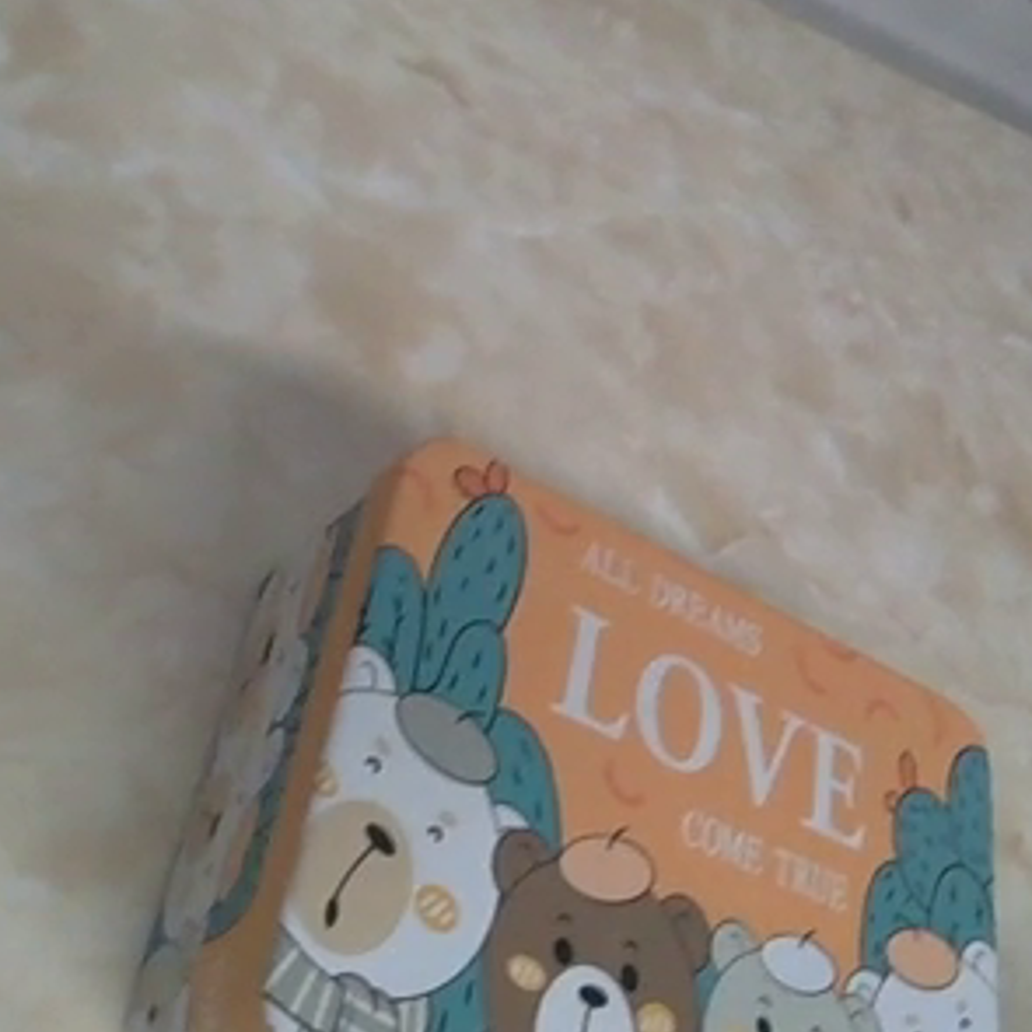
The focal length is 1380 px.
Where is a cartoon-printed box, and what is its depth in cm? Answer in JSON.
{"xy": [589, 876], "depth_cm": 26.4}
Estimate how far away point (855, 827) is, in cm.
30.7
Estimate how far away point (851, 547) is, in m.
0.462
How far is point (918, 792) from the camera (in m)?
0.323
